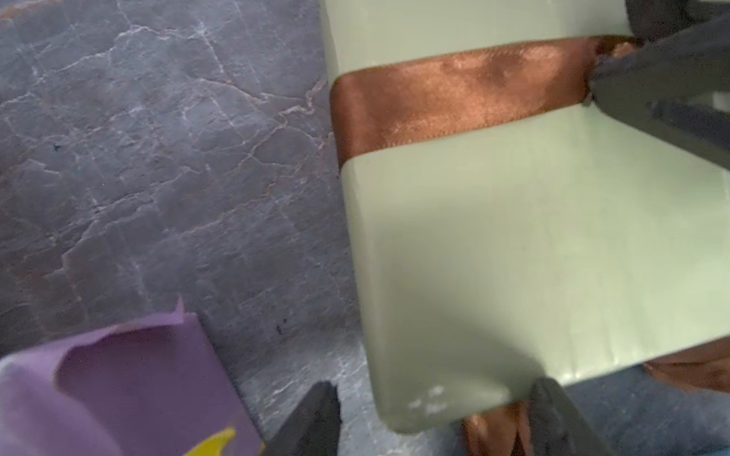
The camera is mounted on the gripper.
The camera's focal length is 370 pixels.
**Question:** Please tell me the depth of pixel column 642, row 423 as seen from the camera. Roughly is fine.
**Answer:** 0.15 m

**Question:** i need the depth for pixel column 668, row 329
Roughly is fine.
**Answer:** 0.09 m

**Question:** quick q: pixel column 233, row 123 farther from cam than pixel column 678, row 226?
**Answer:** Yes

**Question:** Give me the depth of pixel column 409, row 164. Roughly is fine.
**Answer:** 0.09 m

**Question:** how far away is pixel column 120, row 222 from pixel column 409, row 164
Roughly is fine.
**Answer:** 0.12 m

**Question:** How much distance lies between pixel column 233, row 123 and pixel column 678, row 226, point to point? Roughly is fine.
**Answer:** 0.16 m

